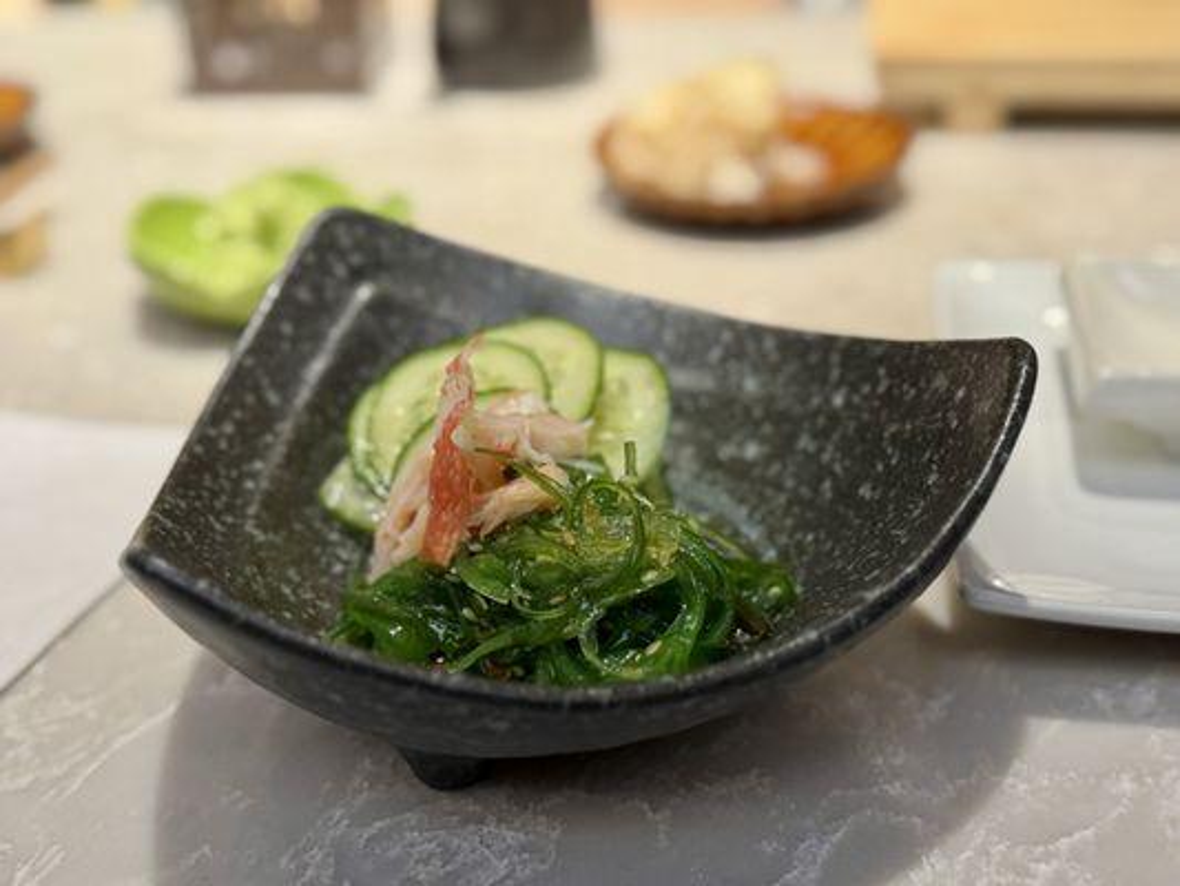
Q: Tell me: the dish foot or the cucumber slice at column 423, row 399, which is nearer the camera? Reply in plain English.
A: That would be the dish foot.
Q: Tell me: the green leafy vegetable or the black ceramic dish at column 729, row 459, which is nearer the camera? Reply in plain English.
A: That would be the green leafy vegetable.
Q: Tell me: the spot at column 200, row 355 or the spot at column 882, row 444, which is nearer the camera? Reply in plain English.
A: That would be the spot at column 882, row 444.
Q: If I'm looking through this camera, how far away is the shredded crab meat at column 472, row 472? (Unit: millimeters) A rough figure will do. Reply in plain English.
A: Depth: 391 millimeters.
Q: i need the depth for the spot at column 629, row 402
(Unit: millimeters) A rough figure will do. Reply in plain English.
A: 442 millimeters.
Q: Give the depth of the spot at column 1139, row 397 relative to the camera. (Unit: millimeters) A rough figure will do. Reply in plain English.
A: I'd estimate 435 millimeters.
